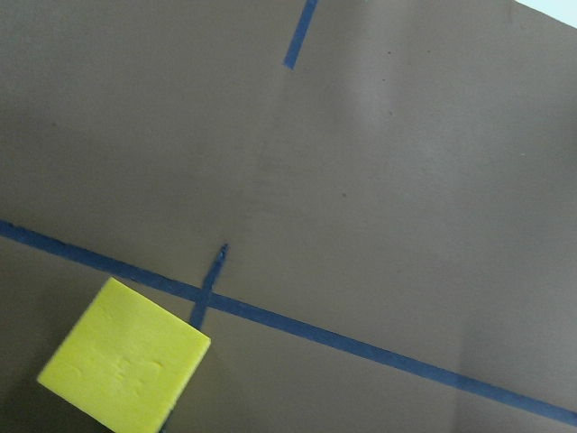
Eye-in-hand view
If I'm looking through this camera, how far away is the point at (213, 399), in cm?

Approximately 27.1 cm.

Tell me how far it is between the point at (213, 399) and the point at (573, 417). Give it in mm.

Approximately 272 mm.

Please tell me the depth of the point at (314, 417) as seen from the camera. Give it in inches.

Approximately 11.0 in.

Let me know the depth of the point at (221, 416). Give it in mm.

Approximately 270 mm.

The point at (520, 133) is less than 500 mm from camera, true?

Yes.

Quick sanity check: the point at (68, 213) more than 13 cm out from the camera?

Yes.

